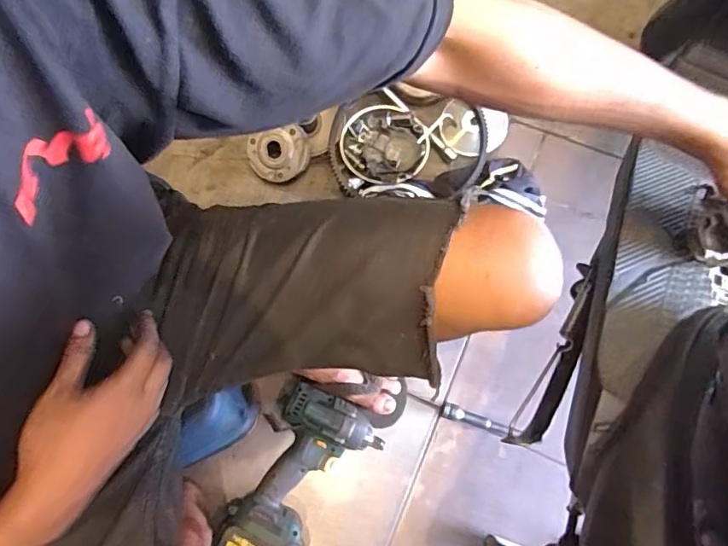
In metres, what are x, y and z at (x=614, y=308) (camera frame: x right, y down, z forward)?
(0.232, 0.033, 0.493)

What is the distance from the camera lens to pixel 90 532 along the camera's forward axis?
40.4 centimetres

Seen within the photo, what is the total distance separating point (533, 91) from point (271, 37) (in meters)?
0.199

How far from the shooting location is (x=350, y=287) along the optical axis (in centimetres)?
43.5

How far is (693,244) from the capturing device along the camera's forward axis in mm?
524

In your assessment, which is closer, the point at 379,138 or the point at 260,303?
the point at 260,303

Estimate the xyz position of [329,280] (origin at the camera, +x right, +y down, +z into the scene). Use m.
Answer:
(-0.032, 0.006, 0.446)

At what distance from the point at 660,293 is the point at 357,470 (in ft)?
1.585

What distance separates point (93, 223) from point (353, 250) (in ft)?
0.688

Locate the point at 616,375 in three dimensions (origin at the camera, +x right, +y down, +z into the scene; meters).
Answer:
(0.211, 0.087, 0.445)

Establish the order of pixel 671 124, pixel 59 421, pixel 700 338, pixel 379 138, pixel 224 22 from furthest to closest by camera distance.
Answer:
pixel 379 138 > pixel 700 338 > pixel 671 124 > pixel 59 421 > pixel 224 22

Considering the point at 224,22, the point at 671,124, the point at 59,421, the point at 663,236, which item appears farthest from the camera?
the point at 663,236

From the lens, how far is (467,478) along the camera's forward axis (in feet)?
2.521

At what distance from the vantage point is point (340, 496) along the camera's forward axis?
0.755 meters

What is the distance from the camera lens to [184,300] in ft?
1.536

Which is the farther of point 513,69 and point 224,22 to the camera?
point 513,69

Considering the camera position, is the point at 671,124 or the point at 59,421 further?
the point at 671,124

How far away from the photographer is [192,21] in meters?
0.249

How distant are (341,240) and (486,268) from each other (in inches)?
4.98

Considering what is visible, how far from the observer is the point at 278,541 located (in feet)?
2.146

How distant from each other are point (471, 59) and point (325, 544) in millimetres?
671

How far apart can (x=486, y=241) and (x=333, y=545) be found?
547 mm

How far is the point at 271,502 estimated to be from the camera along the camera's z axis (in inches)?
26.66
